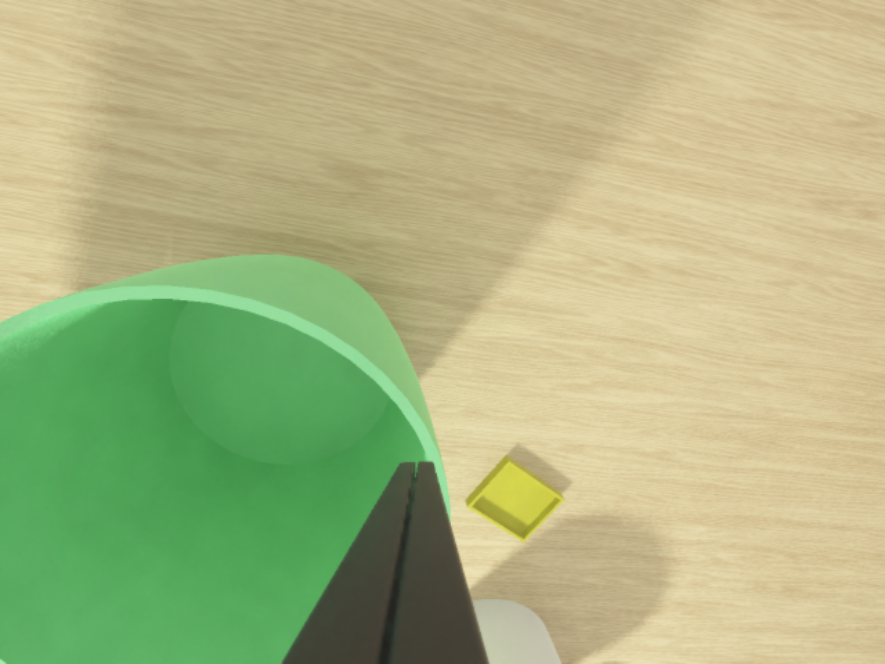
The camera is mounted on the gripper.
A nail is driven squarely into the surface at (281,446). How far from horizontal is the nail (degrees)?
90
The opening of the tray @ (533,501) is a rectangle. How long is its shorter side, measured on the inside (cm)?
5.4
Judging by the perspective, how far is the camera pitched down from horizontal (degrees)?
71
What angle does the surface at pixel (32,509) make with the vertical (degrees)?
3
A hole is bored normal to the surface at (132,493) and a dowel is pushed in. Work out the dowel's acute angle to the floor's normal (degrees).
84
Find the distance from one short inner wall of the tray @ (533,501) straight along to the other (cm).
6.7
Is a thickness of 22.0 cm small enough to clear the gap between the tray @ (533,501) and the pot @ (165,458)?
no
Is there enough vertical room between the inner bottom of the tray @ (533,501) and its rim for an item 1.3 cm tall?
no
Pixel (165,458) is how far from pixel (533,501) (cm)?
31.8
